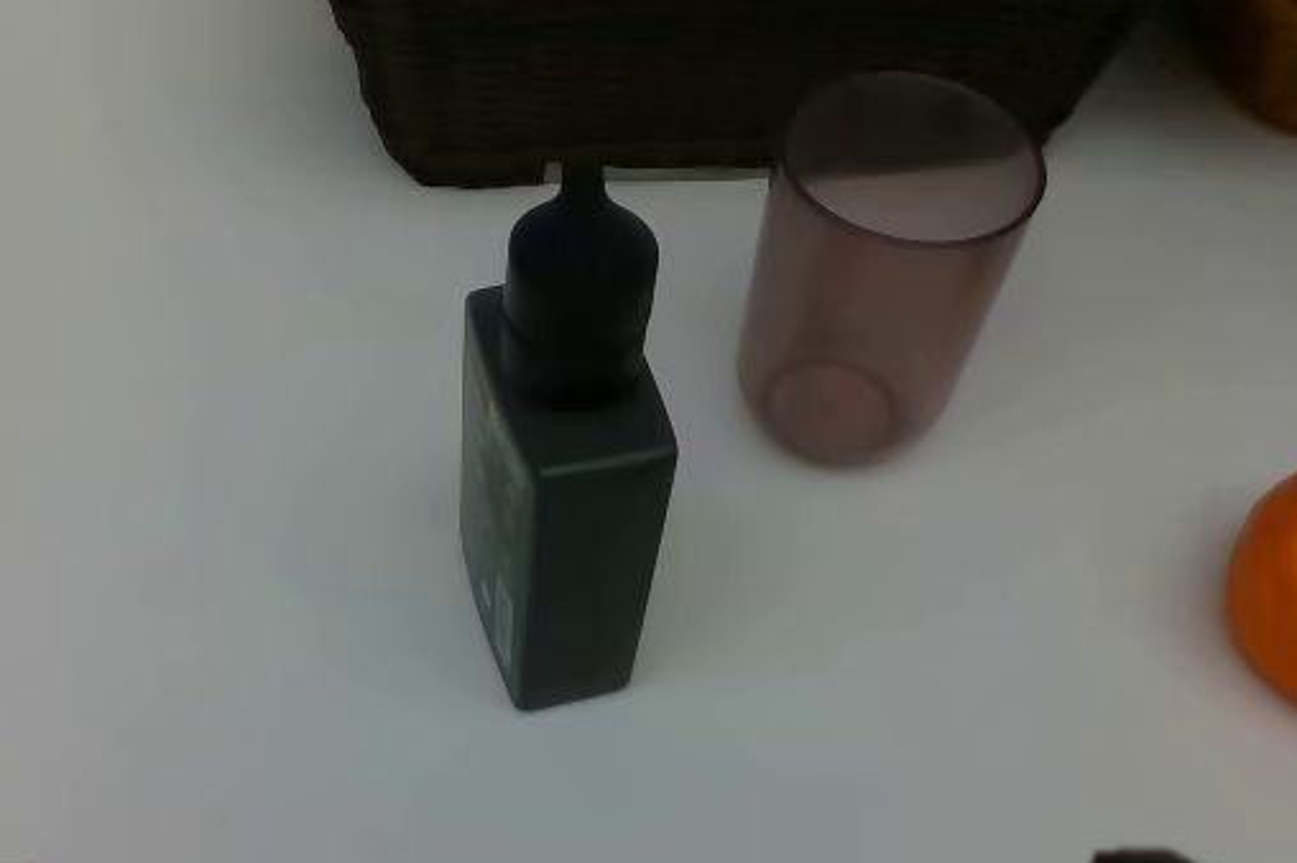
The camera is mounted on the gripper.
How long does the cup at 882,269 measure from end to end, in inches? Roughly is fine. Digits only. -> 4
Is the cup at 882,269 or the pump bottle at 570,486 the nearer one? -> pump bottle
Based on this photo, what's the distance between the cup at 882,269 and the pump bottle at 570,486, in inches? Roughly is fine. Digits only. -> 4
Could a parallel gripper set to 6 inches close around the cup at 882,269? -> yes
